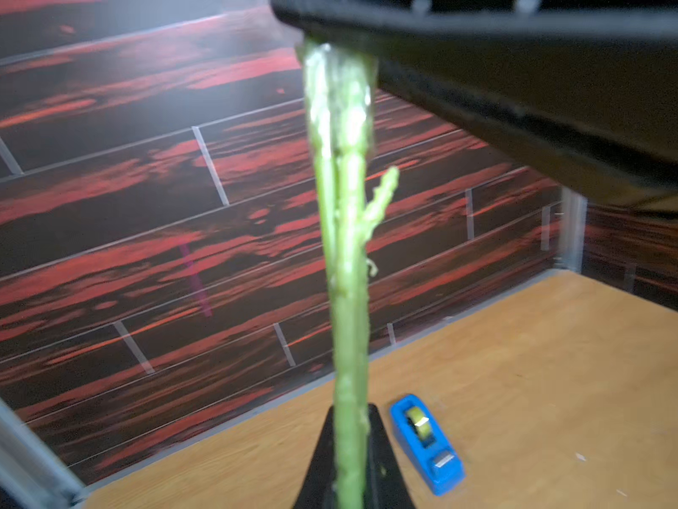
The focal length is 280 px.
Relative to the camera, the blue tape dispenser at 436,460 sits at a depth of 15 inches.
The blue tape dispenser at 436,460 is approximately 2 inches in width.
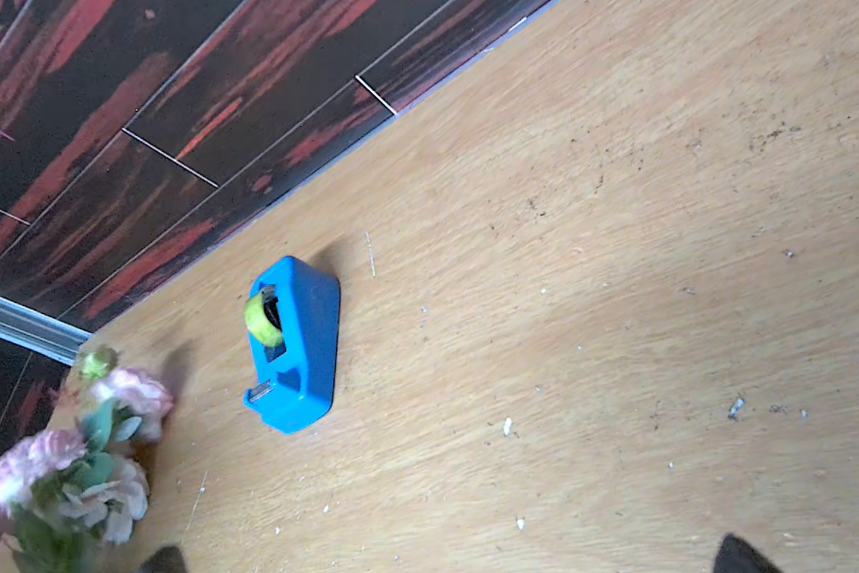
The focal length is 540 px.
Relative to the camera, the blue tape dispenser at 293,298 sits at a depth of 16 inches.
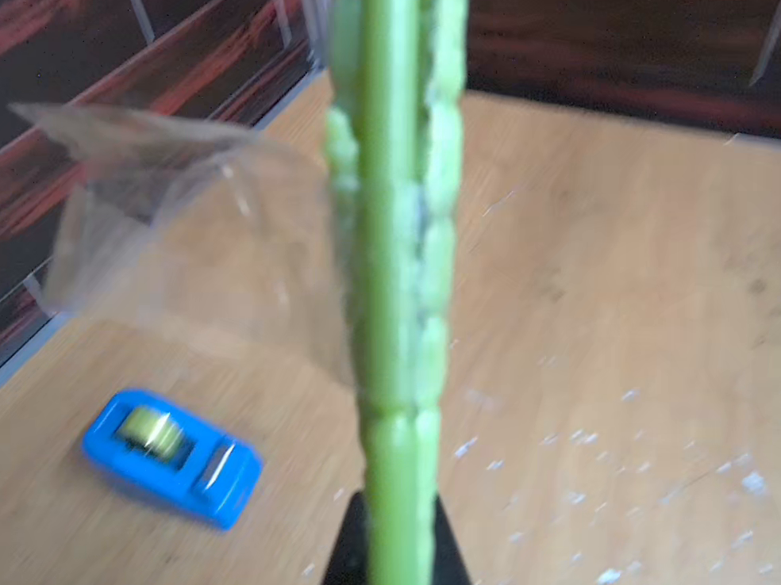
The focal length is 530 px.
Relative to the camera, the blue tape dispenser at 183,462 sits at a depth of 14 inches.
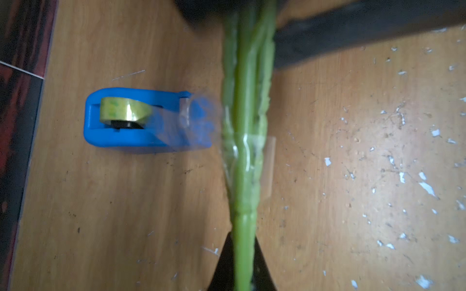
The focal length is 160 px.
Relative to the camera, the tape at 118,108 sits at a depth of 5 inches.
